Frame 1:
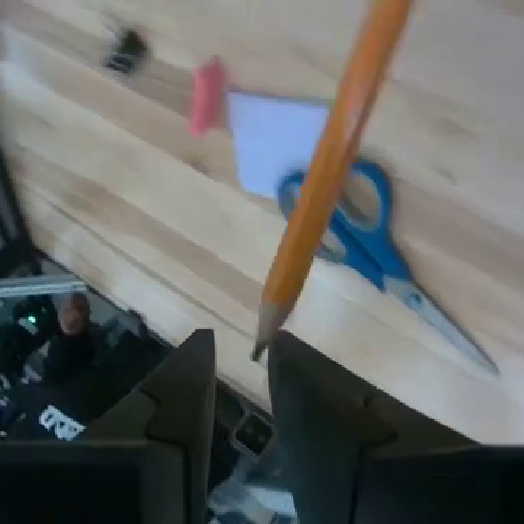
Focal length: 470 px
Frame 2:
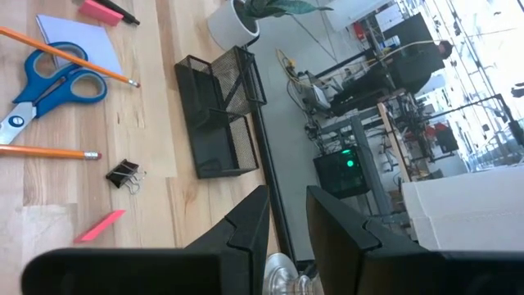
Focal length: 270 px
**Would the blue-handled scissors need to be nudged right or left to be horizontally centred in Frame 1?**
left

